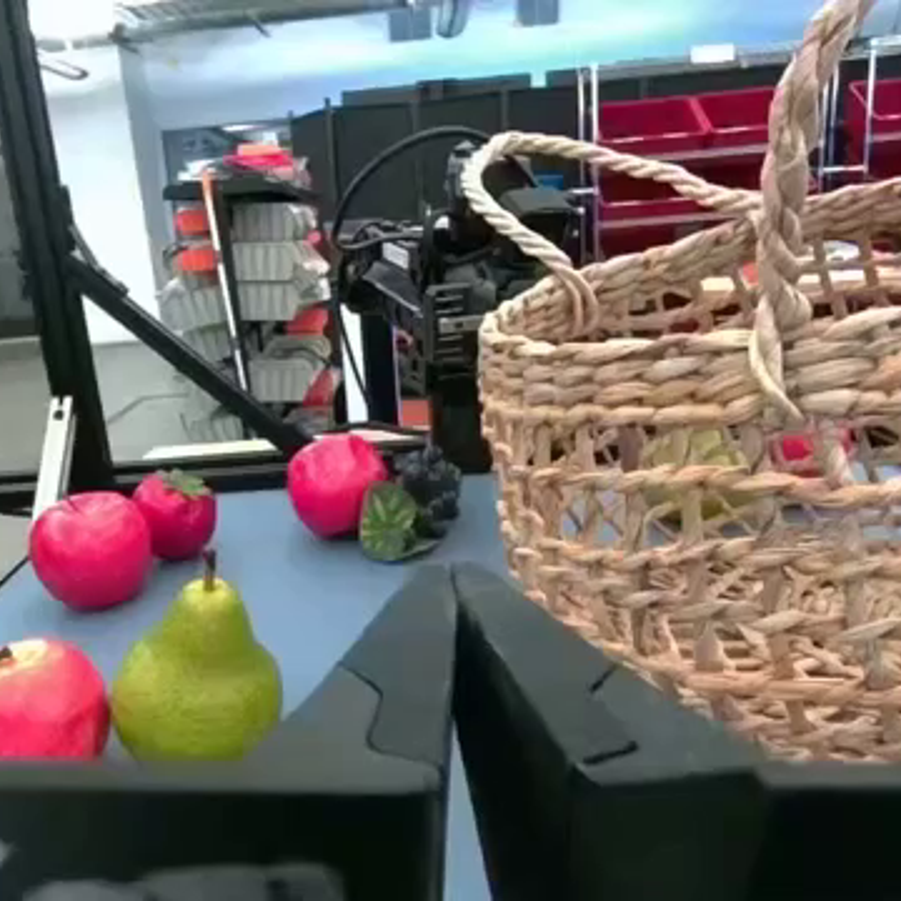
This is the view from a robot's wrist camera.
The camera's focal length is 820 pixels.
1. From the wrist camera's point of view, how high or low is the fruit at column 26, row 692 relative to the gripper's aim? Answer in a sentence.
In the gripper's frame, the fruit at column 26, row 692 sits relative to its pointing line, up or down, at 0.164 metres down.
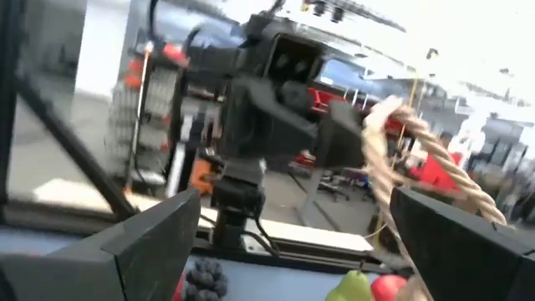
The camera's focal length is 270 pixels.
2. From the wrist camera's point of view, how high or low is the pear at column 352, row 289 relative to the gripper's aim? Answer in a sentence.
In the gripper's frame, the pear at column 352, row 289 sits relative to its pointing line, up or down, at 0.243 metres down.
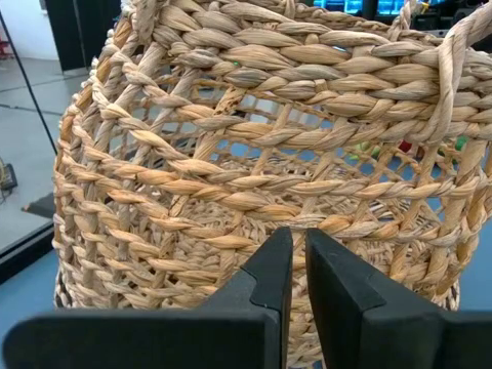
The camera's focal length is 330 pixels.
3. From the wrist camera's point of view, how high or low is the basket at column 229, row 118 relative to the gripper's aim? Answer in a sentence.
In the gripper's frame, the basket at column 229, row 118 sits relative to its pointing line, up or down, at 0.037 metres up.
